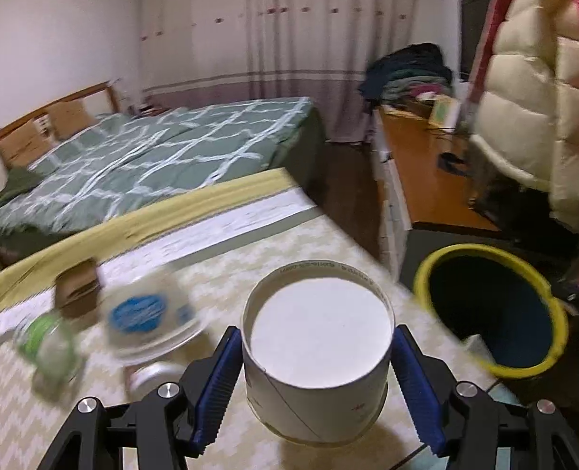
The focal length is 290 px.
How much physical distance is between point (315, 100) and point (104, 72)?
227.9 centimetres

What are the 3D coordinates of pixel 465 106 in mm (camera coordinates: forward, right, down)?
(1351, 986, -772)

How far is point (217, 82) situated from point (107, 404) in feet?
10.703

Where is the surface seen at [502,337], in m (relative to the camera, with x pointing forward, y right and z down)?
(0.376, 0.360, 0.167)

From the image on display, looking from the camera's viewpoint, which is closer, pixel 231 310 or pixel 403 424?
pixel 403 424

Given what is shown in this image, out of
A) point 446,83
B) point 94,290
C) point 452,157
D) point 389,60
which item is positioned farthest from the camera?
point 389,60

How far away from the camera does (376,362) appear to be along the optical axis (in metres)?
0.083

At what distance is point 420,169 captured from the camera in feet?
3.128

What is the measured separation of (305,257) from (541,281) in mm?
361

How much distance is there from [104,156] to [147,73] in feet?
7.018

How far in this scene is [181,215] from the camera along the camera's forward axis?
0.383 metres

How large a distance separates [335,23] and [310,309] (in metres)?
3.062

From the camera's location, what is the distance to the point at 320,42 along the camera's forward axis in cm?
242.4

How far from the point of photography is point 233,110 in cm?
188.0

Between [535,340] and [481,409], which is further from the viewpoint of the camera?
[535,340]

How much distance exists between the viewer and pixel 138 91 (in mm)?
2862

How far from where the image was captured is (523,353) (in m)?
0.308

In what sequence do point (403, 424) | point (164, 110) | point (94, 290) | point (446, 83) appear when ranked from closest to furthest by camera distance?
point (403, 424) < point (94, 290) < point (446, 83) < point (164, 110)

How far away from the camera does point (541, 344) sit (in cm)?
27.4

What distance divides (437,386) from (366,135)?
301.9cm

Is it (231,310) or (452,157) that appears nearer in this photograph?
(231,310)

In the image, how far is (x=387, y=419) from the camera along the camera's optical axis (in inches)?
6.60

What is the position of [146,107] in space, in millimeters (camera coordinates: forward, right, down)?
(2945, -1714, -1542)
